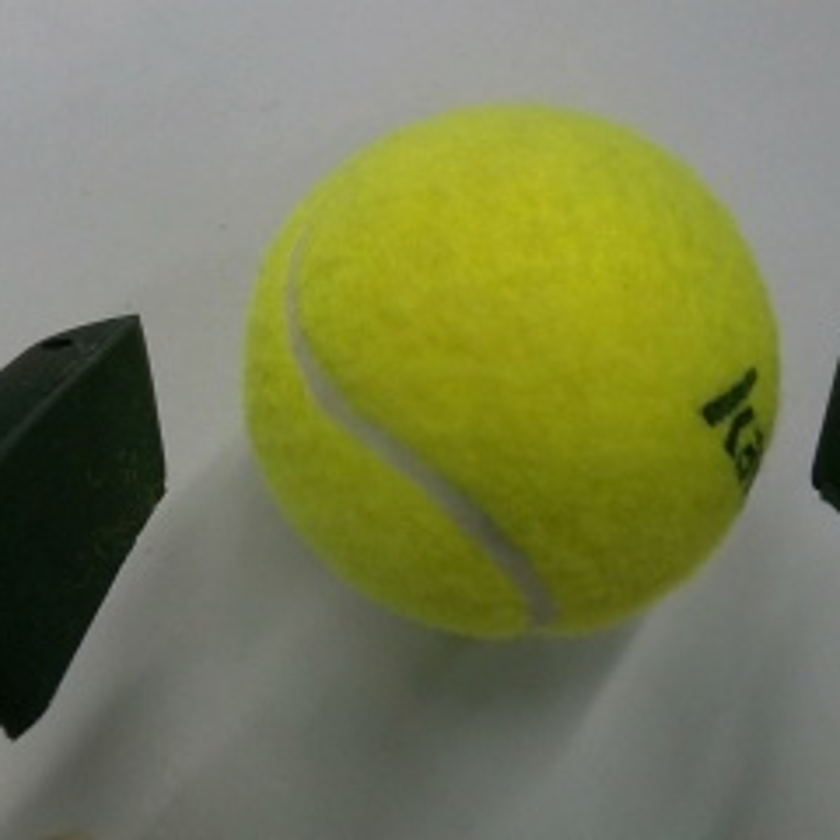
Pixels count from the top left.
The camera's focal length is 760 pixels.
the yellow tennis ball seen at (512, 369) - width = 0.058 m
